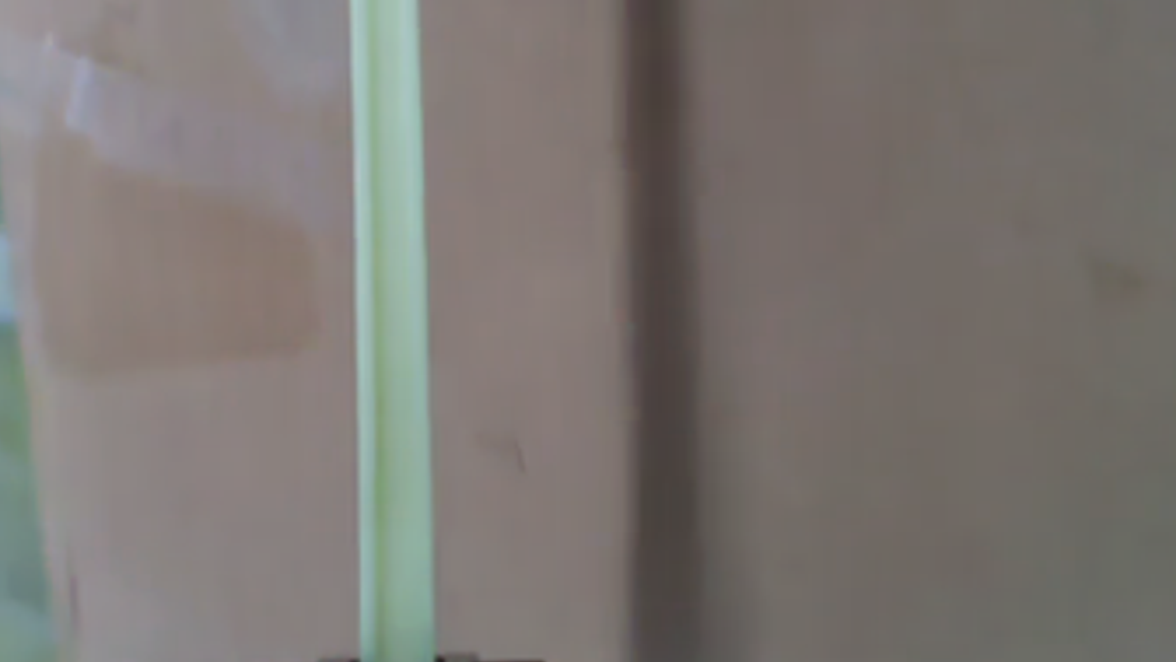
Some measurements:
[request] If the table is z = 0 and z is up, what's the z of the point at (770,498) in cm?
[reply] Its height is 0.0 cm.
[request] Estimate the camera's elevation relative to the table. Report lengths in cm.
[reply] The camera is at 34.8 cm.
